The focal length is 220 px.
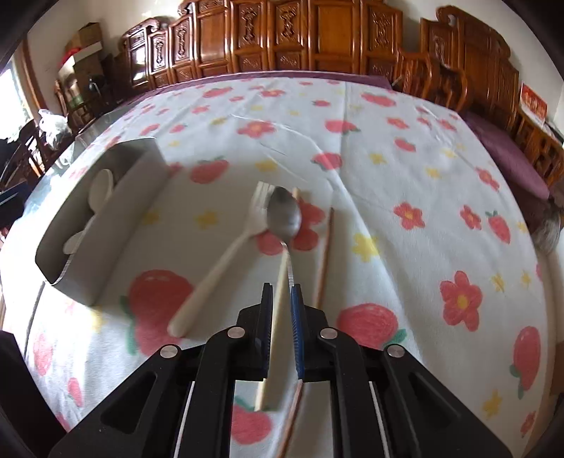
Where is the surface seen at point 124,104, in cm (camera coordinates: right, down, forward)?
(-113.2, -97.2, 104.2)

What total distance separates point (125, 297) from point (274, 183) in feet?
0.62

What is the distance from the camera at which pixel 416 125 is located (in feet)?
0.97

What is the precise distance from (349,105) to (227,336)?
41.0 centimetres

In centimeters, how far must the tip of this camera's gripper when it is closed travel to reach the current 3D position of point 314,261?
5.0

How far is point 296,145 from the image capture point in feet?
0.85

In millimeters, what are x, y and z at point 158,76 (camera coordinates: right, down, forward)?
(-872, -1146, 1035)

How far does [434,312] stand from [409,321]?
26 millimetres

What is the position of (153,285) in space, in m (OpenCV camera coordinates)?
(-0.112, 0.042, 0.164)

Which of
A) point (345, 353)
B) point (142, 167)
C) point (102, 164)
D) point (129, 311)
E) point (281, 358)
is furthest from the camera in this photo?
point (102, 164)

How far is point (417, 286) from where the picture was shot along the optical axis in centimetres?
14.7

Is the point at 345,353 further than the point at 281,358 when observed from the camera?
No

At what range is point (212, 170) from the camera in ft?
0.79

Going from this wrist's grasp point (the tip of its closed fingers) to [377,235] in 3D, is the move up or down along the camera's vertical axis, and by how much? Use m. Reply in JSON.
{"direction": "up", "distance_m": 0.039}

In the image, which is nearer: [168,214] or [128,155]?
[168,214]

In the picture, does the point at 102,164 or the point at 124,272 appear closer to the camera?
the point at 124,272

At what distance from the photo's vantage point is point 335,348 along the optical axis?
70mm

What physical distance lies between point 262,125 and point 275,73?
0.84 meters

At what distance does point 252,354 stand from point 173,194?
0.21 metres

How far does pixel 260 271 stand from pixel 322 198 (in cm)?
9.3

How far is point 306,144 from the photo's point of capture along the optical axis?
0.26 m

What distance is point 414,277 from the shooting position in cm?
15.2

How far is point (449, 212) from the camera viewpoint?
185 millimetres

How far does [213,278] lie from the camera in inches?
6.52

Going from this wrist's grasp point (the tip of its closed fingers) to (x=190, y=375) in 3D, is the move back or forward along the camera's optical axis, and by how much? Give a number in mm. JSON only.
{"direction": "back", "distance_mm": 65}

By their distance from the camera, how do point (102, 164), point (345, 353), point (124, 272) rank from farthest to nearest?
1. point (102, 164)
2. point (124, 272)
3. point (345, 353)

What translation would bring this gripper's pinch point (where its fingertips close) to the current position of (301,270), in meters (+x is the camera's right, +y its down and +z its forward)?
(0.015, -0.012, 0.035)
